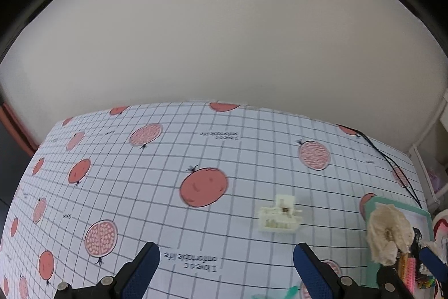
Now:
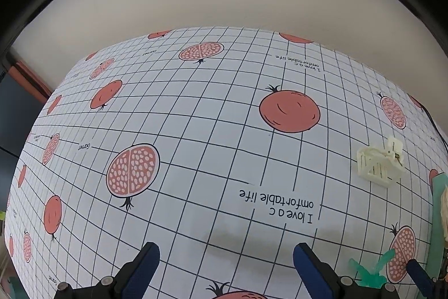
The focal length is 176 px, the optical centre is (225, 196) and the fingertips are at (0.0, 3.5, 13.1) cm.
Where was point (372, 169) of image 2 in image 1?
[266, 224]
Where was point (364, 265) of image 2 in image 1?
out of view
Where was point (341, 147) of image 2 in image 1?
[243, 209]
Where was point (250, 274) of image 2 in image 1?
out of view
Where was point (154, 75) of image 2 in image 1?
[112, 159]
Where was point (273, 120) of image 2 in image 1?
[189, 198]
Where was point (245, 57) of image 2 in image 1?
[176, 139]
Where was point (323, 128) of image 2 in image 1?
[228, 197]
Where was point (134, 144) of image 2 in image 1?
[101, 219]
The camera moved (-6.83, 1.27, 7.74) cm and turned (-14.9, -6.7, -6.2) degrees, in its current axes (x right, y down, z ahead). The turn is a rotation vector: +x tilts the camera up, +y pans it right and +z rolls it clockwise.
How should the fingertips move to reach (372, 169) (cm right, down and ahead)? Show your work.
Same point in image 1: (266, 224)
Lens distortion: too large to triangulate
Estimated depth ≈ 13.3 cm
Right of the camera ≈ 15.1 cm
Down from the camera ≈ -2.8 cm
From the fingertips = (right, down, depth) − fingertips = (15.1, -2.8, 13.3) − (0.0, 3.5, 13.1) = (15.1, -6.3, 0.2) cm
If I closed now, would that point be between the fingertips? no
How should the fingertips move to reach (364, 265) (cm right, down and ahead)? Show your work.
Same point in image 1: out of view, so can't triangulate
Estimated depth ≈ 12.2 cm
Right of the camera ≈ 13.6 cm
Down from the camera ≈ 6.7 cm
From the fingertips = (right, down, depth) − fingertips = (13.6, 6.7, 12.2) − (0.0, 3.5, 13.1) = (13.6, 3.2, -0.9) cm
If I closed now, would that point be between the fingertips? no
